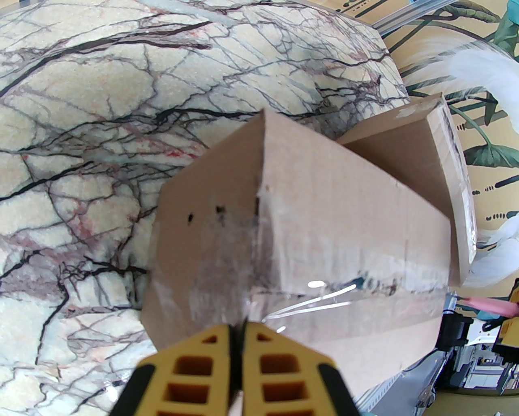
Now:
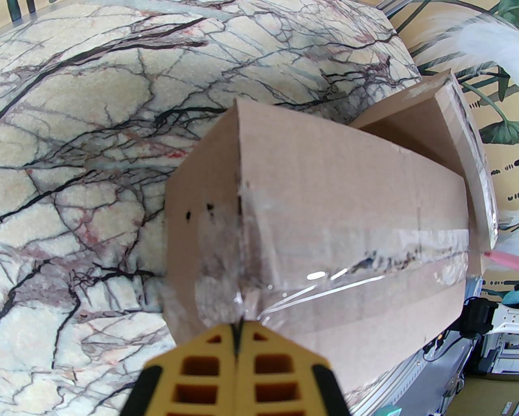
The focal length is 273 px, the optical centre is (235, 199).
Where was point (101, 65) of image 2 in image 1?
[107, 56]
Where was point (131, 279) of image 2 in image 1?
[122, 275]
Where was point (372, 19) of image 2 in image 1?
[367, 38]
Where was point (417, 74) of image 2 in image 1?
[405, 94]
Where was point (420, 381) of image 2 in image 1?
[394, 390]
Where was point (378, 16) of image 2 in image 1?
[373, 35]
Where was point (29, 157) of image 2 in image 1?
[25, 142]
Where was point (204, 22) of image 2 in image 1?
[210, 26]
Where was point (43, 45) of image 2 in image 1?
[49, 29]
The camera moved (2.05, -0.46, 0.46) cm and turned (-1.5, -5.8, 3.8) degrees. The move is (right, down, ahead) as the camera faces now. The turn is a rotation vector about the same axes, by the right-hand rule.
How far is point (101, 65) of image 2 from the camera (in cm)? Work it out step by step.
In image 1: (107, 56)
Lens distortion: too large to triangulate
Depth ≈ 22.8 cm
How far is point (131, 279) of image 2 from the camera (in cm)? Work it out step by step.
In image 1: (122, 275)
Lens distortion: too large to triangulate
Depth ≈ 21.9 cm
